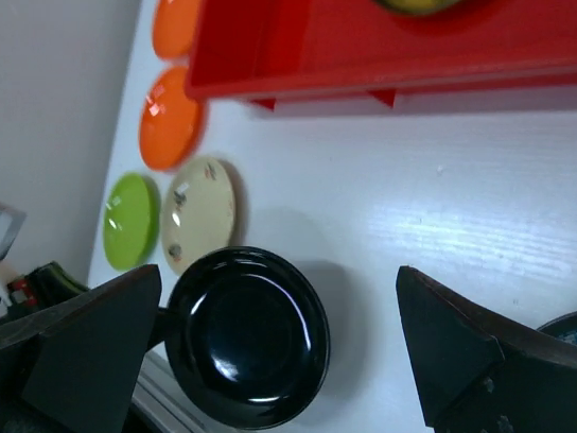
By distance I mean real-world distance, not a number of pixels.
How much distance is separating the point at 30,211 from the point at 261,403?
584mm

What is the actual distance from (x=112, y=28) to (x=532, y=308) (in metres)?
0.801

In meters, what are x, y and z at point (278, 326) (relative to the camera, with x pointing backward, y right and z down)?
(-0.345, -0.008, 0.091)

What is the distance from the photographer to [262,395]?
0.345 m

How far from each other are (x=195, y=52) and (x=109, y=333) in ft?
1.264

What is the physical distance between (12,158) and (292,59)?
20.62 inches

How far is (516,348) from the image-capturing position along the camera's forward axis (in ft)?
0.246

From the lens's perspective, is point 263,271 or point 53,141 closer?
point 263,271

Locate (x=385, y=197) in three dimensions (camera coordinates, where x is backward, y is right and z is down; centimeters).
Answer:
(-34.6, 8.1, -1.5)

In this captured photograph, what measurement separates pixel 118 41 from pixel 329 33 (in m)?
0.527

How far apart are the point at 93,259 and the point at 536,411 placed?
778mm

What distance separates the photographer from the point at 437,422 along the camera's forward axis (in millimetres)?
106

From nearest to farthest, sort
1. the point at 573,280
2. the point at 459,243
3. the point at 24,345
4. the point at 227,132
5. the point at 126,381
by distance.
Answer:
the point at 24,345 → the point at 126,381 → the point at 573,280 → the point at 459,243 → the point at 227,132

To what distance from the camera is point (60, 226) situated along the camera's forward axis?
0.749 m

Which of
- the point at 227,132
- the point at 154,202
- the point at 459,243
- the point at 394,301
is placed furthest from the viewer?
the point at 154,202

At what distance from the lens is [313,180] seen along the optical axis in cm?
40.3

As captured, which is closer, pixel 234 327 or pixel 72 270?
pixel 234 327

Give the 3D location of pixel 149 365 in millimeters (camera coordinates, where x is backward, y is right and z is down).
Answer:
(-563, -190, 203)

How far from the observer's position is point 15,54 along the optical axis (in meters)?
0.669

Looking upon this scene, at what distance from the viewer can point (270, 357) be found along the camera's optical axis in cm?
34.7

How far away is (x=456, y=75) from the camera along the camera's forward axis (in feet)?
0.788

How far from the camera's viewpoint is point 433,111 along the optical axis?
0.325 metres

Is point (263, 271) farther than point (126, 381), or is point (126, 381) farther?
point (263, 271)
